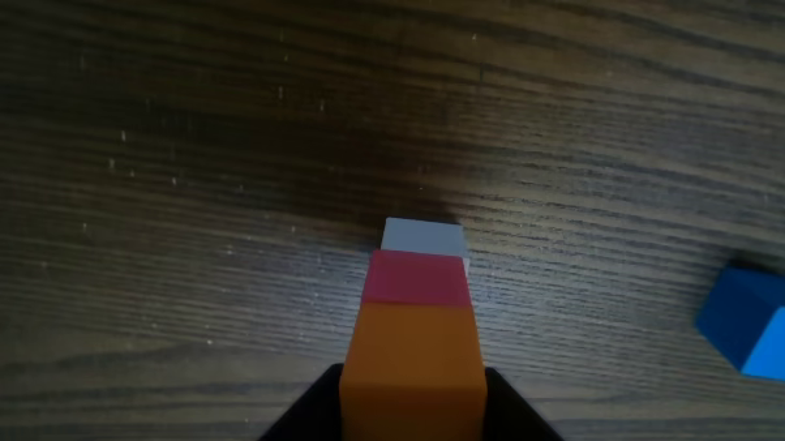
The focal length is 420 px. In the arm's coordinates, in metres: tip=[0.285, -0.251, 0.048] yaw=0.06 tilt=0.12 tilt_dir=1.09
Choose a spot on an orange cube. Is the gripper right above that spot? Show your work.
Orange cube: at (414, 351)
Spot straight below the gripper: (409, 392)
Offset right in the image ≈ 0.001 m
Offset up in the image ≈ 0.017 m
Image right, in the arm's axes = (cos(yaw), sin(yaw)) = (cos(0.06), sin(0.06)) = (0.998, 0.060)
Image up, in the arm's axes = (-sin(yaw), cos(yaw)) = (-0.060, 0.998)
Move = offset right * image right + offset up * image up = 0.001 * (0.998, 0.060) + 0.017 * (-0.060, 0.998) = (0.000, 0.017) m
Goal = tip + move = (0.285, -0.251) + (0.000, 0.017) = (0.285, -0.234) m
Distance to move = sqrt(0.000^2 + 0.017^2) = 0.017 m
Lined up (within 0.02 m)? 0.017 < 0.02, so yes
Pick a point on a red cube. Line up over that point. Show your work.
Red cube: at (417, 279)
Spot straight below the gripper: (409, 392)
Offset right in the image ≈ 0.002 m
Offset up in the image ≈ 0.020 m
Image right, in the arm's axes = (cos(yaw), sin(yaw)) = (cos(0.06), sin(0.06)) = (0.998, 0.060)
Image up, in the arm's axes = (-sin(yaw), cos(yaw)) = (-0.060, 0.998)
Move = offset right * image right + offset up * image up = 0.002 * (0.998, 0.060) + 0.020 * (-0.060, 0.998) = (0.001, 0.020) m
Goal = tip + move = (0.285, -0.251) + (0.001, 0.020) = (0.286, -0.231) m
Distance to move = sqrt(0.001^2 + 0.020^2) = 0.02002 m
Lined up to begin with (within 0.02 m)? 0.02002 >= 0.02, so no
